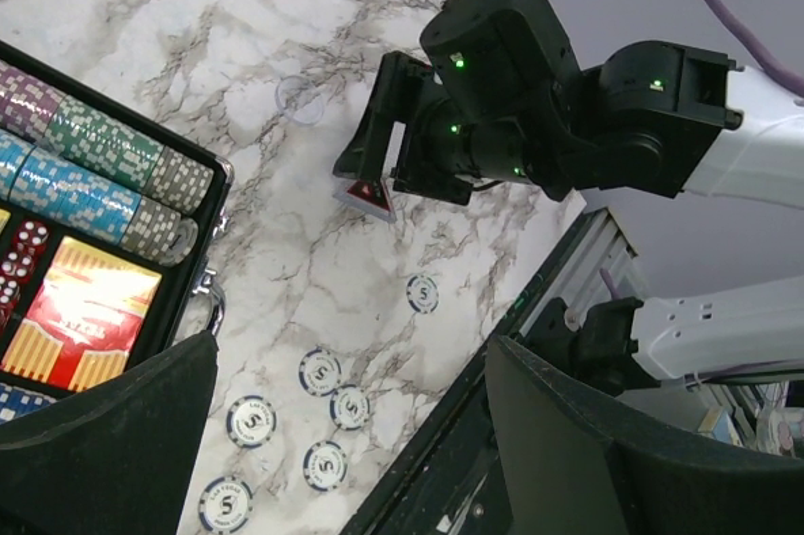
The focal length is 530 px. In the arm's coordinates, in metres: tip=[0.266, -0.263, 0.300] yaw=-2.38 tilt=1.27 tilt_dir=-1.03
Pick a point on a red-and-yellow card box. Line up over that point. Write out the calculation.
Red-and-yellow card box: pixel (75, 337)
Where the gripper would land: (135, 417)
Offset right in the image ≈ -0.048 m
Offset up in the image ≈ 0.045 m
Image right, in the arm's axes = (cos(yaw), sin(yaw)) = (cos(-2.38), sin(-2.38)) = (-0.724, -0.690)
Image up, in the arm's axes = (-sin(yaw), cos(yaw)) = (0.690, -0.724)
Move = offset right × image right + offset up × image up = -0.048 × (-0.724, -0.690) + 0.045 × (0.690, -0.724) = (0.066, 0.001) m
New position = tip + move = (0.266, -0.263) + (0.066, 0.001) = (0.332, -0.262) m
Distance to move = √(0.066² + 0.001²) = 0.066 m
Lined up to begin with (within 0.02 m)? 0.066 ≥ 0.02, so no
